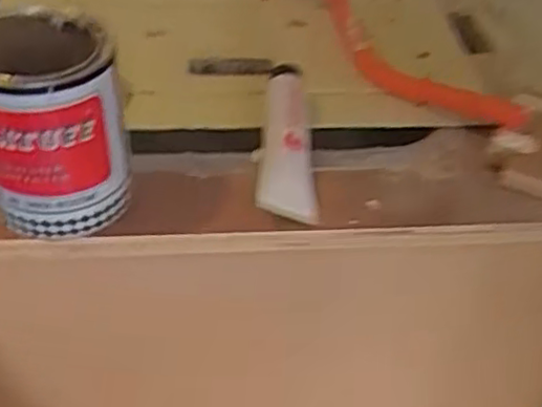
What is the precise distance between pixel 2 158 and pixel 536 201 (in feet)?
1.282

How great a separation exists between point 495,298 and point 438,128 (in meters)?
0.156

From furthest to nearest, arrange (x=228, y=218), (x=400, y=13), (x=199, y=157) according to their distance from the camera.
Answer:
(x=400, y=13) → (x=199, y=157) → (x=228, y=218)

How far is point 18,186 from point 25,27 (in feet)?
0.376

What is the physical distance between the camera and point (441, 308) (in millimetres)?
609

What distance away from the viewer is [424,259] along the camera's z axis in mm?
553

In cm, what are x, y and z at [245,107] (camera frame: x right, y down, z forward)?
(-2.2, -8.4, 62.5)

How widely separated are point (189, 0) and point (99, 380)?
0.425m

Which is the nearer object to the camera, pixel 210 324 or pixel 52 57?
pixel 52 57

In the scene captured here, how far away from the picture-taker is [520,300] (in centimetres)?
60.5

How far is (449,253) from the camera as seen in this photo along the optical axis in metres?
0.549

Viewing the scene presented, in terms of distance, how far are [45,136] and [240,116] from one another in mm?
209

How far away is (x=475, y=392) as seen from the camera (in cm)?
69.7

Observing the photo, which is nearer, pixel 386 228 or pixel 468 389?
pixel 386 228

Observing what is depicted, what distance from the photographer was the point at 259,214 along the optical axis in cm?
51.5

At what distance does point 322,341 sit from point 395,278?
108 mm

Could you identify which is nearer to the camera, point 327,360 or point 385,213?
point 385,213

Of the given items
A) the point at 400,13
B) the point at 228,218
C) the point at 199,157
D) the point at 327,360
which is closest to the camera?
the point at 228,218

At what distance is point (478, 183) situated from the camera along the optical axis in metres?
0.561

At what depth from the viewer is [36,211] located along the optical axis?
1.607 feet

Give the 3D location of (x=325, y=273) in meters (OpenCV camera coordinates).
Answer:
(0.044, 0.056, 0.562)

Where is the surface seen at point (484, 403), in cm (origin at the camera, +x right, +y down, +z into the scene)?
(21.8, 20.4, 70.6)

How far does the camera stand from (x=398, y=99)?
0.643 meters
